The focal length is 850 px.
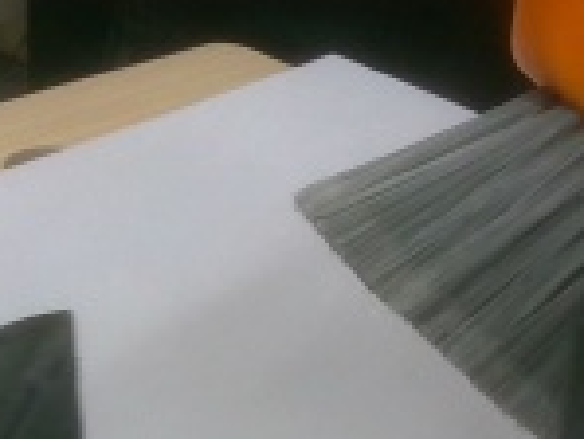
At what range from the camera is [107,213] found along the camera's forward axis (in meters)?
0.407

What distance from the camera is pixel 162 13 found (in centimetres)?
148.0

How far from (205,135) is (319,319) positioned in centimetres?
17.3

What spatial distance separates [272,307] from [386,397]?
6.6 centimetres

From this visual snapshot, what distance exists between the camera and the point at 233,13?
1.432 meters

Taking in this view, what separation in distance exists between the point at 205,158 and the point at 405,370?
18.5cm

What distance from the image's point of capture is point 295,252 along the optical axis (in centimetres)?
40.4

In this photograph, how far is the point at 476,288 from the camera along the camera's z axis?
0.201m

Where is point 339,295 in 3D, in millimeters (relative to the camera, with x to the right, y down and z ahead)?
(20, 35, 378)

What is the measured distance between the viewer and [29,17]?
1.566m

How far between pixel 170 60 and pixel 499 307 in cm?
47.2

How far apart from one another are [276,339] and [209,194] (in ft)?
0.382

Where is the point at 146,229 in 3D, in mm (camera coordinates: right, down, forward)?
(-69, 5, 399)

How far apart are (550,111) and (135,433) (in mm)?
172

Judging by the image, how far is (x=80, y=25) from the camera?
1539 millimetres

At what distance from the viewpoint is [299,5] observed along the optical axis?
4.456 ft

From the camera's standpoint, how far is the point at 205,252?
392mm

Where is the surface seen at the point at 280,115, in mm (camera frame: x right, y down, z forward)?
(-8, -62, 531)
